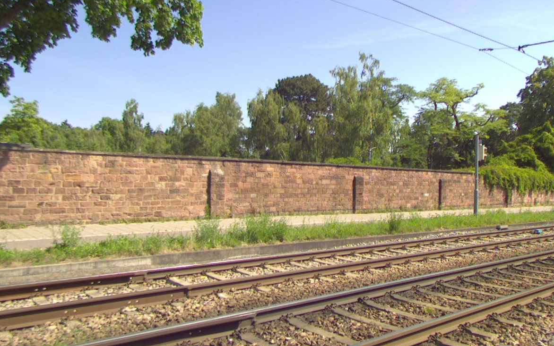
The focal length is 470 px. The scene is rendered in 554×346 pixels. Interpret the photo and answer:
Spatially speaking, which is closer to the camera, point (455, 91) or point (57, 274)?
point (57, 274)

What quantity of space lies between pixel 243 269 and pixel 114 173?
7111 millimetres

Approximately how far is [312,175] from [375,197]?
158 inches

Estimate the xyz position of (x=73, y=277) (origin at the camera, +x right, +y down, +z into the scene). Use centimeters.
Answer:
(-316, 157, 735)

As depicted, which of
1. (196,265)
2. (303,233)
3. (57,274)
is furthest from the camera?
(303,233)

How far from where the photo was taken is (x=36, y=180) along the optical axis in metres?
12.7

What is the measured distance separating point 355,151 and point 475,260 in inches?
1453

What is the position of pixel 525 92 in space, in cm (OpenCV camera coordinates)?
(3260, -1017, 6101)

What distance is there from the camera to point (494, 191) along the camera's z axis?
2870cm

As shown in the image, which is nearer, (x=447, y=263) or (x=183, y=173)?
(x=447, y=263)

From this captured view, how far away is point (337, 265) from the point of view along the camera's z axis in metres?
8.19

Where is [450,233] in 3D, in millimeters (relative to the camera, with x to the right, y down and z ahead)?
(5358, 1796, 14291)

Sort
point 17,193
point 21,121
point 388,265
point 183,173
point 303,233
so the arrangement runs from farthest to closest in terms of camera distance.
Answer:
point 21,121 > point 183,173 > point 17,193 > point 303,233 > point 388,265

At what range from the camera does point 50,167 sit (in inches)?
510

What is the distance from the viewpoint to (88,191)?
1359 cm

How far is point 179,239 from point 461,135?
45958 millimetres

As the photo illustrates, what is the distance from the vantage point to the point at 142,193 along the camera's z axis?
47.8 ft

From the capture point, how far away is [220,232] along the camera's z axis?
37.2ft

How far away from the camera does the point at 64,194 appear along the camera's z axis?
518 inches

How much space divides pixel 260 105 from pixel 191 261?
4509cm

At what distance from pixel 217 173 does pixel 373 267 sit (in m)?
8.65

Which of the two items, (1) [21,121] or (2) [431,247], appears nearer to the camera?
(2) [431,247]

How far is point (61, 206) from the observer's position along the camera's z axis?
42.9 feet
